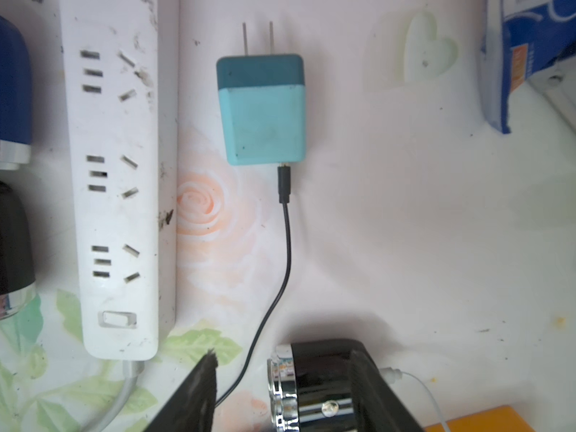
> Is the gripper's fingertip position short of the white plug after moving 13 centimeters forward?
No
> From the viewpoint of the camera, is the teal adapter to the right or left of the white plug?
Left
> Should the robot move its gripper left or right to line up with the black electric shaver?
Right
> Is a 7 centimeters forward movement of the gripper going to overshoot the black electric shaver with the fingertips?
Yes
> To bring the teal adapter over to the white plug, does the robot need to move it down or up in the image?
Down
